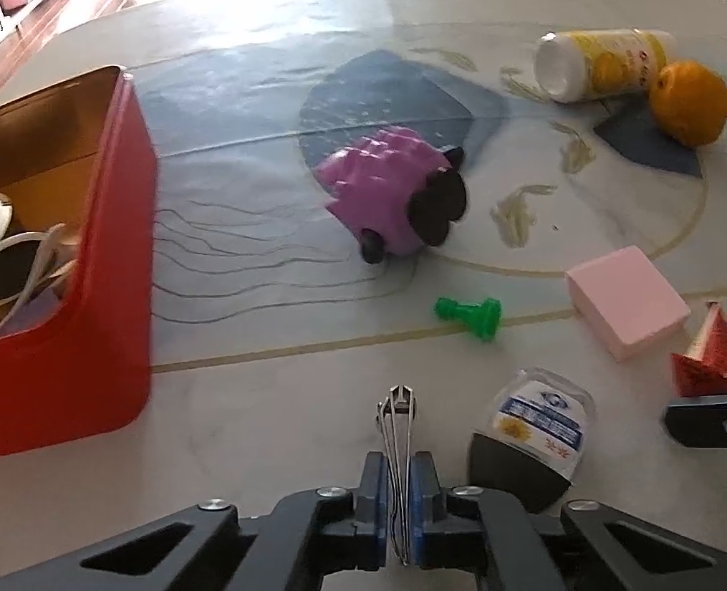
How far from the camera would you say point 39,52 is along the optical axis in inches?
17.49

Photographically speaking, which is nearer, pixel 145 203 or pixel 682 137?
pixel 145 203

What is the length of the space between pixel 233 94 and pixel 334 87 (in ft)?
0.220

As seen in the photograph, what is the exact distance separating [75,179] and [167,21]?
248 millimetres

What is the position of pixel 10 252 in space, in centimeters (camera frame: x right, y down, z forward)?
(-15.0, -2.1, 19.1)

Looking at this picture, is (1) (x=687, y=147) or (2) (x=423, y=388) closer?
(2) (x=423, y=388)

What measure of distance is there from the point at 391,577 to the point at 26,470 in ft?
0.482

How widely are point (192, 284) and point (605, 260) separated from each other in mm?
178

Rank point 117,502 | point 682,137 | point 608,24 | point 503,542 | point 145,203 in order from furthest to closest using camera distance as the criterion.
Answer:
point 608,24, point 682,137, point 145,203, point 117,502, point 503,542

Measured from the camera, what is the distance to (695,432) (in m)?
0.147

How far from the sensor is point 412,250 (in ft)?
0.710

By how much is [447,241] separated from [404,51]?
0.192 metres

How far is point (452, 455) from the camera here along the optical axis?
17.3 cm

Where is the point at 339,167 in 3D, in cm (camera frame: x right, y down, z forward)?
(-1.0, -5.3, 21.7)

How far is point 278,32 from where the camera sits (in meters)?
0.389

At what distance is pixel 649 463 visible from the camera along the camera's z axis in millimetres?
164

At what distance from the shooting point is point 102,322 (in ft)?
0.527

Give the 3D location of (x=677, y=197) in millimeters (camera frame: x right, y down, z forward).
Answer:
(168, -56, 251)

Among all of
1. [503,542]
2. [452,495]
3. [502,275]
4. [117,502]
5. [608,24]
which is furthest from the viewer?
[608,24]

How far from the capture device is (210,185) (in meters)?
0.270

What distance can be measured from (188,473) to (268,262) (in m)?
0.098

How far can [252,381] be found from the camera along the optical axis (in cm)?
19.6
